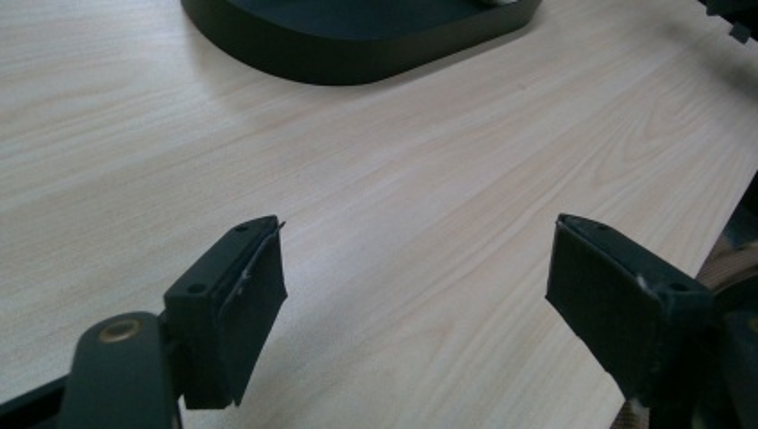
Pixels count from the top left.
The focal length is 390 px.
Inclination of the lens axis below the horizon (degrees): 55
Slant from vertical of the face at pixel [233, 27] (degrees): 1
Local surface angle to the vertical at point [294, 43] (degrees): 1
